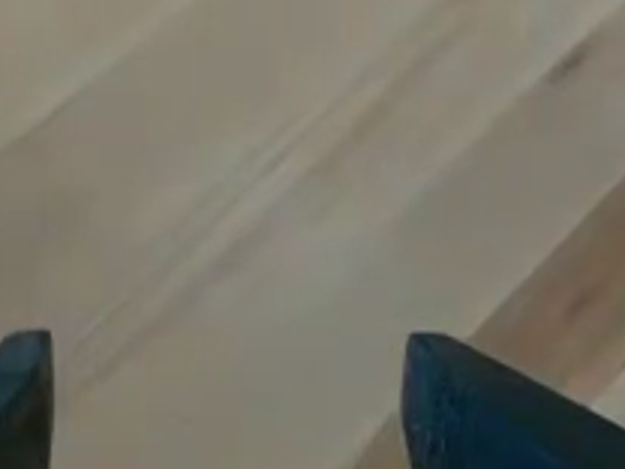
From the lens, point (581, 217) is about 339 mm away.
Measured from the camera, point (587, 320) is 335 mm away.
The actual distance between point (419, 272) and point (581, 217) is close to 62 mm.
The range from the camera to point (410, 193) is 317 mm.
